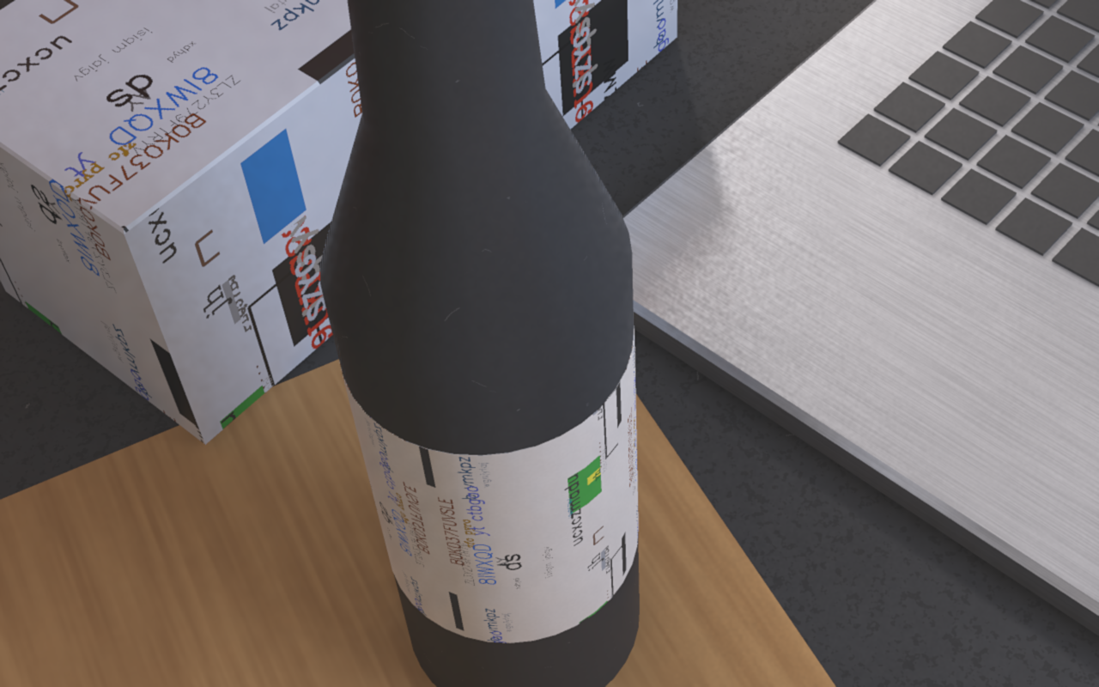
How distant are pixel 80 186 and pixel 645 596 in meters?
0.176

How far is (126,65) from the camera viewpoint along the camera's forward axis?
0.422 m

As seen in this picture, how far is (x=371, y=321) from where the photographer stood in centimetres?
29.0

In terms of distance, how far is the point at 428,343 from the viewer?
0.286 meters

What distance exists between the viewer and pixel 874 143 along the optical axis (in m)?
0.496

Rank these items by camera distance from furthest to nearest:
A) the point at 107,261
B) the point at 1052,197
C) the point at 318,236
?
the point at 1052,197 → the point at 318,236 → the point at 107,261

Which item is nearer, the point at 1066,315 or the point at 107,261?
the point at 107,261

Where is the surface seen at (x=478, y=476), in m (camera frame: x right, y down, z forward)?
(-0.014, 0.026, 0.312)

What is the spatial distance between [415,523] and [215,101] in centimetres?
13.7

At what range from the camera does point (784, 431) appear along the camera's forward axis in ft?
1.466

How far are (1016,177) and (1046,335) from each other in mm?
60

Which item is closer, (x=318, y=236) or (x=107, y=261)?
(x=107, y=261)

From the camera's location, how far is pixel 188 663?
412 mm

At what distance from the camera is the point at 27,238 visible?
441 mm

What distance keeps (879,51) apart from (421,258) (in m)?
0.291

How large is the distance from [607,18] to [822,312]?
4.82 inches

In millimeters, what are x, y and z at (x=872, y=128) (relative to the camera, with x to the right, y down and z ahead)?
(101, -67, 501)

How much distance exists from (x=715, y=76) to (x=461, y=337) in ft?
0.914

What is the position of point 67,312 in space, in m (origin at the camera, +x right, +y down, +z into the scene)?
(-0.139, -0.009, 0.462)

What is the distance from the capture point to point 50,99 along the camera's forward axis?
1.362ft

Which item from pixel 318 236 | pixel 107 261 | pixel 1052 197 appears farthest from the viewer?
pixel 1052 197

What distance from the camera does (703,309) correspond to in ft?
1.510

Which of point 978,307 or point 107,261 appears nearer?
point 107,261
